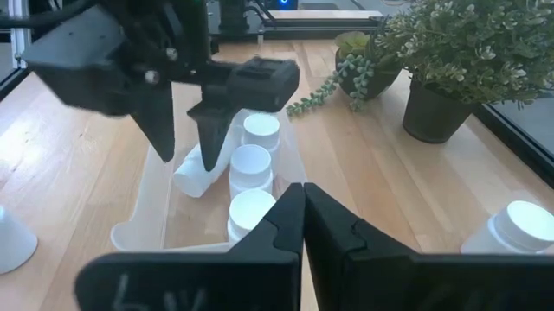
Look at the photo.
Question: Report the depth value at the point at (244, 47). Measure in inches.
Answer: 22.7 in

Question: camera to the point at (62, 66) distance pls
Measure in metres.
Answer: 0.133 m

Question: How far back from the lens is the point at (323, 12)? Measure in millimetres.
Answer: 692 mm

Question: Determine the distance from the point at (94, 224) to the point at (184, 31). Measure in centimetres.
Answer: 21.2 cm

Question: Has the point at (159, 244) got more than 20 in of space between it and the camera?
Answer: no

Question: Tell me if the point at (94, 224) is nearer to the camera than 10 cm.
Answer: no

